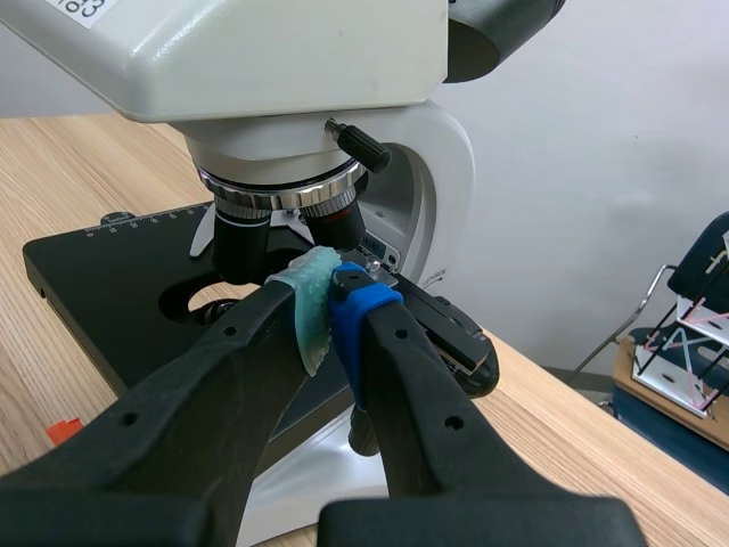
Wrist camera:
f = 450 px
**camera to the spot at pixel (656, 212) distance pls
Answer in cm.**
It's 108.7 centimeters away.

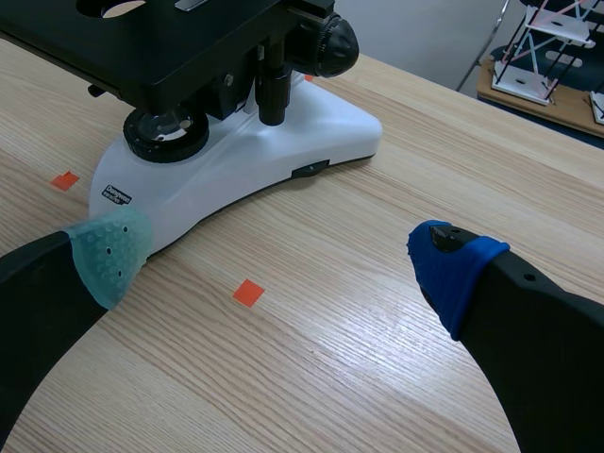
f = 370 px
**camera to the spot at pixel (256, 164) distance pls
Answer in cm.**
It's 32.3 centimeters away.

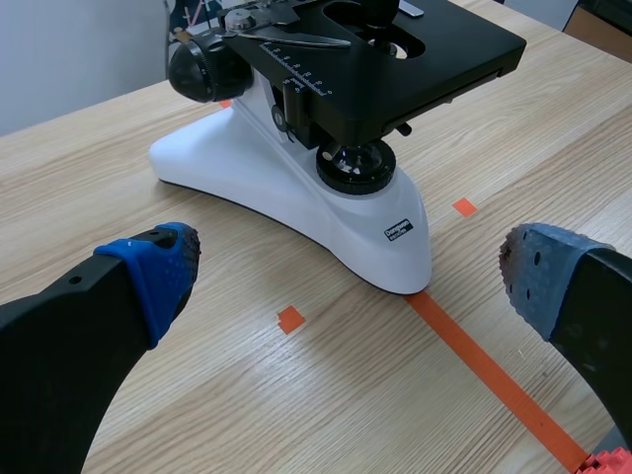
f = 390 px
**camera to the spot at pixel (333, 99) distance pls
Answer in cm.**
It's 19.4 centimeters away.

